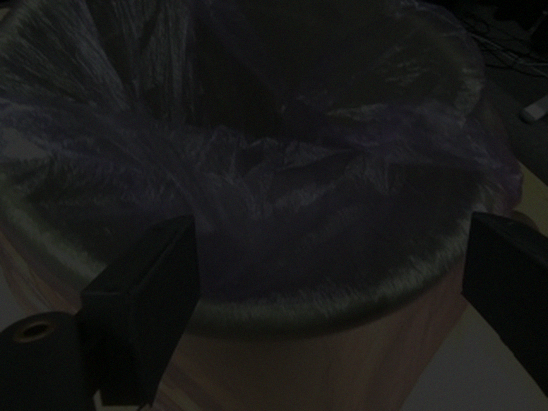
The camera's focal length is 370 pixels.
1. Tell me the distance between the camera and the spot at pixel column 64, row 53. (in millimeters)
Its depth is about 173 mm.
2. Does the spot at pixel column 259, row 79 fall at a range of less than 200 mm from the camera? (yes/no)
No
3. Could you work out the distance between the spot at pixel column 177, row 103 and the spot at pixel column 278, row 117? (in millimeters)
The distance is about 65 mm.
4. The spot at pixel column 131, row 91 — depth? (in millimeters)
Roughly 201 mm from the viewpoint.
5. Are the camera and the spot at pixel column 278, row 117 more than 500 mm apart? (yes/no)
No
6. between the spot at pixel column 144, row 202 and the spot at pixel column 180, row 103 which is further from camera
The farther one is the spot at pixel column 180, row 103.
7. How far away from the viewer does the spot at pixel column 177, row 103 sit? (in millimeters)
The camera is 224 mm from the spot at pixel column 177, row 103.
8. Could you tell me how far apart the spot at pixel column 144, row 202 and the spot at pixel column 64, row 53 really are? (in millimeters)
It comes to 85 mm.
